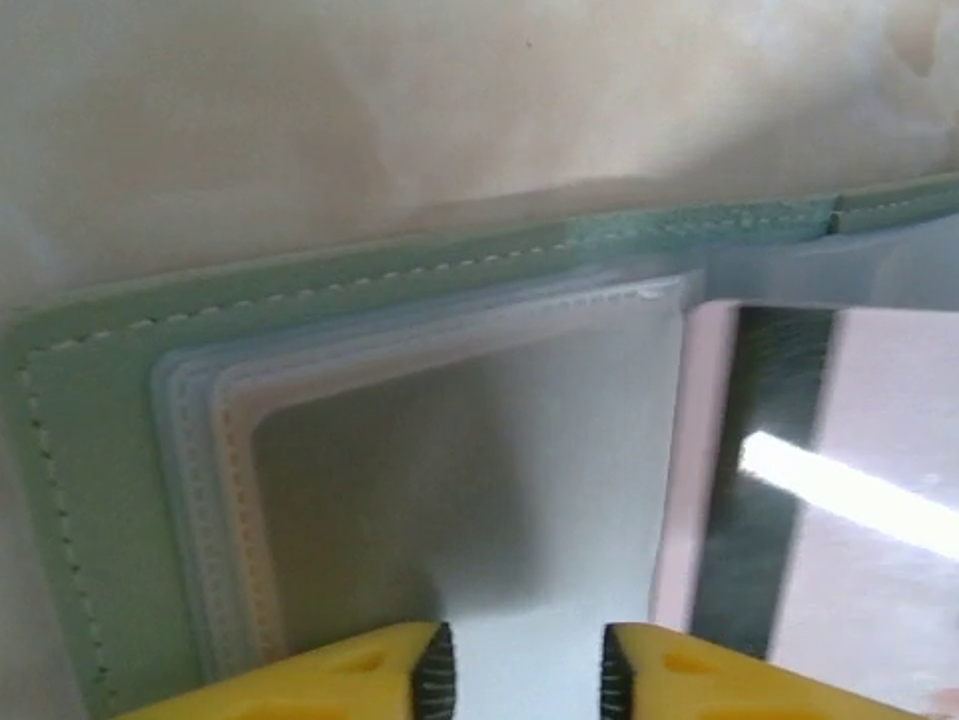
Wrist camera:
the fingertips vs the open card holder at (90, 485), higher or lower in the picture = lower
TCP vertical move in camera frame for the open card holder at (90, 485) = up
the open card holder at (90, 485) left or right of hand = left
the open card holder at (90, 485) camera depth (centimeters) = 7.4
